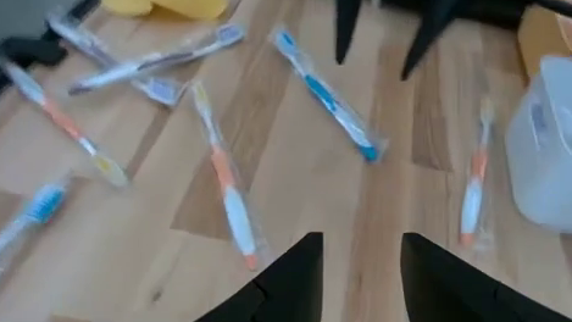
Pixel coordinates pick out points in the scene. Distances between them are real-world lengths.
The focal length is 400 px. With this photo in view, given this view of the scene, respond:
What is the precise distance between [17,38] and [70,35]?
0.144ft

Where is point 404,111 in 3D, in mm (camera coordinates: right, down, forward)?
(121, -50, 399)

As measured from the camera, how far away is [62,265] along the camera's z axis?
273 mm

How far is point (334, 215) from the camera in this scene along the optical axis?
0.31 m

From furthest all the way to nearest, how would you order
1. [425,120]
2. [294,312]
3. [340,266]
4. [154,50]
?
[154,50]
[425,120]
[340,266]
[294,312]

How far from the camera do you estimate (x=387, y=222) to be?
1.018 feet

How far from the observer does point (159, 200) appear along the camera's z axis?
0.31m

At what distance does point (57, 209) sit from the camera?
0.30m

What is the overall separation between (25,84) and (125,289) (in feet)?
0.71

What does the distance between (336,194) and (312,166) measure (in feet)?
0.11

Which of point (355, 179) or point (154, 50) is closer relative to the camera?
point (355, 179)

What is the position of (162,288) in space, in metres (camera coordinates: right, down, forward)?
(-0.081, 0.084, 0.266)

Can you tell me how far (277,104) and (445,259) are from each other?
1.050ft

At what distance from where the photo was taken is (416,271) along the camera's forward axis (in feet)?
0.29

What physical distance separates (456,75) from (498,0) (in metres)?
0.17

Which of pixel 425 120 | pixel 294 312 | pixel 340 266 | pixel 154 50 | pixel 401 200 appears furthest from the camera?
pixel 154 50

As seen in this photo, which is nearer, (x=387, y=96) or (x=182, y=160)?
(x=182, y=160)

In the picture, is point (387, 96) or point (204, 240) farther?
point (387, 96)

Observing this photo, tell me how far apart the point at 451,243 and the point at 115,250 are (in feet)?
0.82

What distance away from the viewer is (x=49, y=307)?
25.4 centimetres

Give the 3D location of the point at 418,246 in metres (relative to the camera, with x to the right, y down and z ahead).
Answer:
(0.032, 0.020, 0.091)

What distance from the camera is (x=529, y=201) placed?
31.0cm

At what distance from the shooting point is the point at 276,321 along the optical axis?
0.06 m
